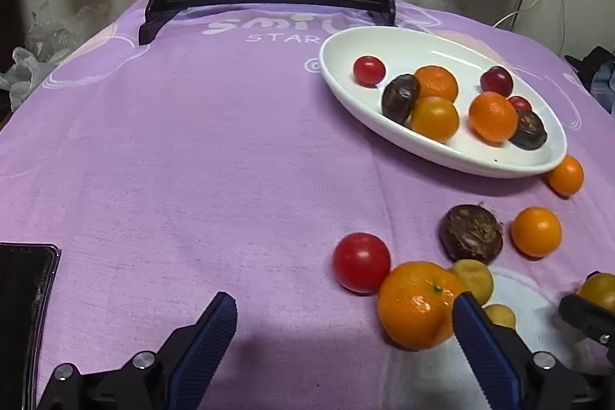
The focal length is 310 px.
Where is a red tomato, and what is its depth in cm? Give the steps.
Location: (361, 260)
Opposite edges: (345, 287), (376, 236)
Apparent span = √((376 - 345)² + (287 - 236)²) = 60 px
Actual span ≈ 2.9 cm
Depth = focal length · actual span / apparent span = 310 · 2.9 / 60 = 15.0 cm
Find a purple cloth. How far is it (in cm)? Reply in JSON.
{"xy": [196, 163], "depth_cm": 19.4}
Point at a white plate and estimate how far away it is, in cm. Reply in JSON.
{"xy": [403, 51], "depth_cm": 33.0}
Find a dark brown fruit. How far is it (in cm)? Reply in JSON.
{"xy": [470, 232], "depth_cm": 17.1}
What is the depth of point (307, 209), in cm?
18.6
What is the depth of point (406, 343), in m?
0.133
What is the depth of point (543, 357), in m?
0.069
